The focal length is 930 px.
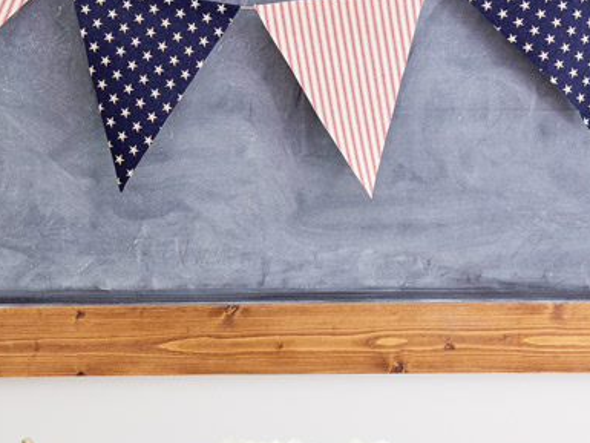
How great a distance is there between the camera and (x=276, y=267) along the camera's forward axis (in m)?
1.38

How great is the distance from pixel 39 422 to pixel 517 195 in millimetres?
782

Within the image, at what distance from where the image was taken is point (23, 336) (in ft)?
4.41

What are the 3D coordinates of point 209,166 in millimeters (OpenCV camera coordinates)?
(-126, -81, 1354)

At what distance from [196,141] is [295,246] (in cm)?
21

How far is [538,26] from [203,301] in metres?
0.62

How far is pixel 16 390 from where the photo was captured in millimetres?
1375

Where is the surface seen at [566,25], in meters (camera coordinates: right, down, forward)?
(0.38, -0.28, 1.33)

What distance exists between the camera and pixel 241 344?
4.50 feet

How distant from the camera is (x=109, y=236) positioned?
135 centimetres

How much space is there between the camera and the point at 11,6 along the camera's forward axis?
1263 millimetres

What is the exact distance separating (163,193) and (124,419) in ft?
1.12

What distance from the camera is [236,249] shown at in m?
1.37

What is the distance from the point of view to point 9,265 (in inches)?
53.0

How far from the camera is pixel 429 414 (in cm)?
143

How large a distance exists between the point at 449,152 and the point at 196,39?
41 cm

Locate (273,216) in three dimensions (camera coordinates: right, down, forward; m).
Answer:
(-0.03, -0.01, 1.37)

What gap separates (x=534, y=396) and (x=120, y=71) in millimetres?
779
